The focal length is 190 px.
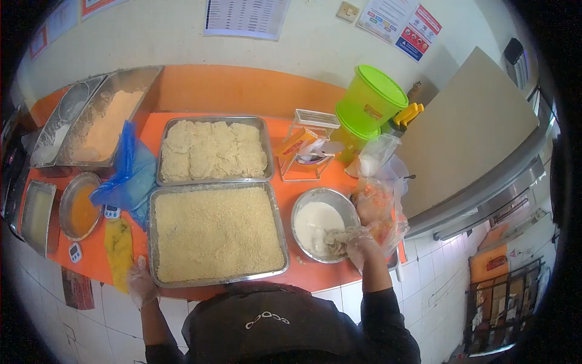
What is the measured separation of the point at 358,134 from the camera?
1.979 feet

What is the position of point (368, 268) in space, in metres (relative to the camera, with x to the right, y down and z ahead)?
(0.228, 0.223, 0.400)

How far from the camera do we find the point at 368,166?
66.9 cm

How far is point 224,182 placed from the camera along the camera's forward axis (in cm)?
53.3

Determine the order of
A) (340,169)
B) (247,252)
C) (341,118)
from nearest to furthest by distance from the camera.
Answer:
1. (247,252)
2. (341,118)
3. (340,169)

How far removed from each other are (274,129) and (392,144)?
51.2cm

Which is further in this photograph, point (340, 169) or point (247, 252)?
point (340, 169)

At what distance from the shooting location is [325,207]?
60.3cm

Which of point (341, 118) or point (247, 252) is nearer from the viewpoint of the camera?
point (247, 252)

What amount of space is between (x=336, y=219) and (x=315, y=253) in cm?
13.8

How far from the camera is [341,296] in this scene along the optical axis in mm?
1243

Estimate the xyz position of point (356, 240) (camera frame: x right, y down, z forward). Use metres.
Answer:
(0.200, 0.155, 0.438)

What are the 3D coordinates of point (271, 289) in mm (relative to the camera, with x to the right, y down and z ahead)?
(-17, 248, 375)

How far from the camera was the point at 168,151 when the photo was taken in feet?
1.676

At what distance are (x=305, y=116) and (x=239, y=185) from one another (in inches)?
11.13

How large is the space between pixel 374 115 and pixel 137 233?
0.820 m

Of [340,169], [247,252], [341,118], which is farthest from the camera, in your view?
[340,169]

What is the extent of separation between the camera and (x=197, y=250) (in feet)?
1.484

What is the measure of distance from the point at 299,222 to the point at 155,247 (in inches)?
17.28

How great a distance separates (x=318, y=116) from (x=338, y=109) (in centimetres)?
12.8

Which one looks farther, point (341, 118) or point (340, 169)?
point (340, 169)

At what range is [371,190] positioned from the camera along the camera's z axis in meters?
0.578

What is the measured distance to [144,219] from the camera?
1.444 ft
